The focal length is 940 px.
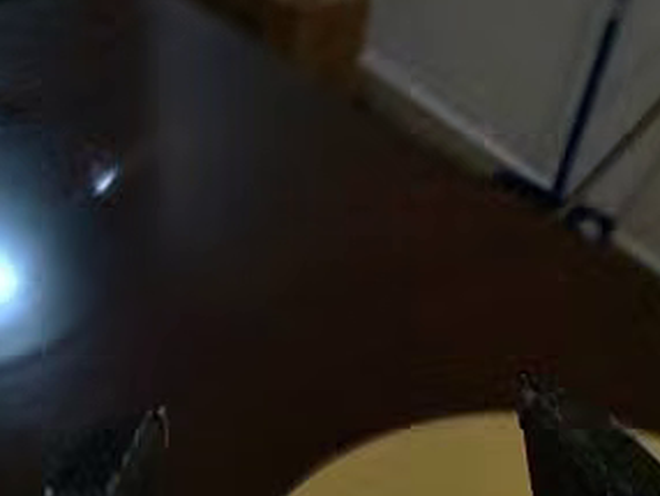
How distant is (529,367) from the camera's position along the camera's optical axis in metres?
0.373

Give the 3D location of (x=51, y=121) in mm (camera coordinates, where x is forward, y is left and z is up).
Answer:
(479, 143, 65)

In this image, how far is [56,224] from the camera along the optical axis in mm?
410

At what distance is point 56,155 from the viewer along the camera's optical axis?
0.454 m

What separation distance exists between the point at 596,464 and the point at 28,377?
0.917 feet

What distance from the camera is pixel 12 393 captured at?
0.324m

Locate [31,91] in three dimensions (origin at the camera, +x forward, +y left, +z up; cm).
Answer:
(50.2, 16.1, 8.4)

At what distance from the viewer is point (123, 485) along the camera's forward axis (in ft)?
0.280

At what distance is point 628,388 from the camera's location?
0.369 metres

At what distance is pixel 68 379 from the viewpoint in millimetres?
333

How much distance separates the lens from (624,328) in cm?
40.2

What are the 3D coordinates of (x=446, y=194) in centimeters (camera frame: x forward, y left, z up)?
(47.3, -5.7, 2.5)

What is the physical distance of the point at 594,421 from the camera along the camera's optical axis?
0.098 metres
